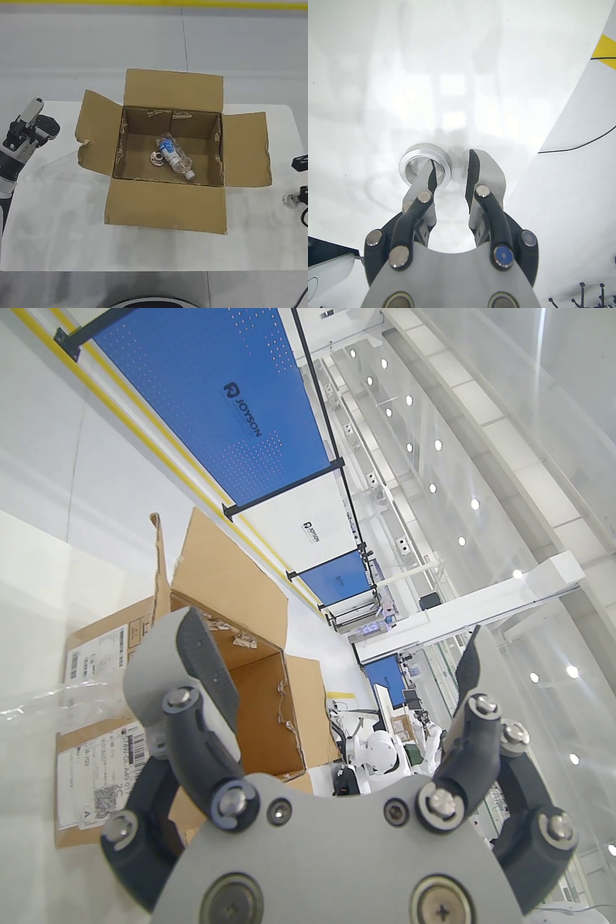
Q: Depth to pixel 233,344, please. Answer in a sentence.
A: The distance between the camera and pixel 233,344 comes out to 1.54 m.
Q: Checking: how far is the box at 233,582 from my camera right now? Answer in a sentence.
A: Along the camera's viewing axis, the box at 233,582 is 0.44 m out.
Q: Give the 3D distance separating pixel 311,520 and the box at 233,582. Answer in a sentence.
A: The vector from pixel 311,520 to the box at 233,582 has a length of 2.69 m.
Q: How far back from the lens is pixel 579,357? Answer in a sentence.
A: The image puts pixel 579,357 at a depth of 3.21 m.
